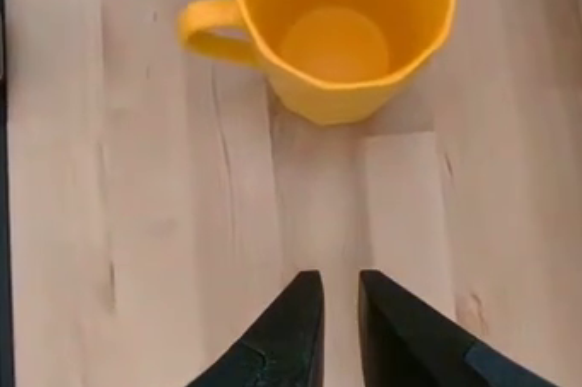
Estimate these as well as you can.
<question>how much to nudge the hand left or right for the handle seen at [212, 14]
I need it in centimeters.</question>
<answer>4.5 cm to the left, more or less.</answer>
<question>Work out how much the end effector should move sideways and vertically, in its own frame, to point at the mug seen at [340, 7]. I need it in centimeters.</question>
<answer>Shift 1.6 cm to the right and 4.7 cm up.</answer>
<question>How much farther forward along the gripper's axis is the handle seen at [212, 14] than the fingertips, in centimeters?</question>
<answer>15.3 cm from the fingertips.</answer>
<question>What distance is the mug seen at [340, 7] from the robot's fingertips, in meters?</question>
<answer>Roughly 0.239 m.</answer>
